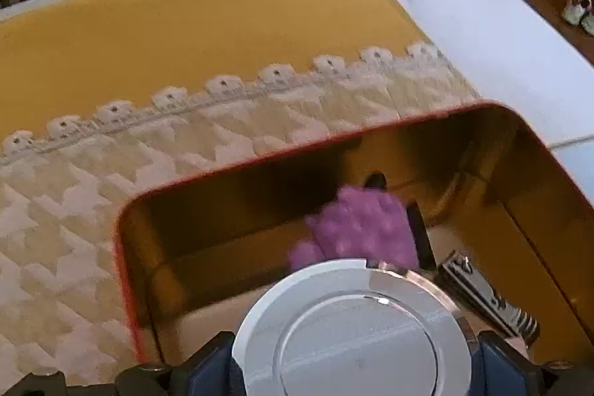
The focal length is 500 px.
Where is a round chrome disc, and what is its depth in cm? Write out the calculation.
Pixel: (352, 358)
Opposite edges: (239, 368), (472, 368)
Apparent size = 472 - 239 = 233 px
Physical size ≈ 6.2 cm
Distance = focal length · physical size / apparent size = 500 · 6.2 / 233 = 13.3 cm
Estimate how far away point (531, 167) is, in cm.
21.7
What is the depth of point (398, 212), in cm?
19.1
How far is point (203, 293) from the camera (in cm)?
21.2
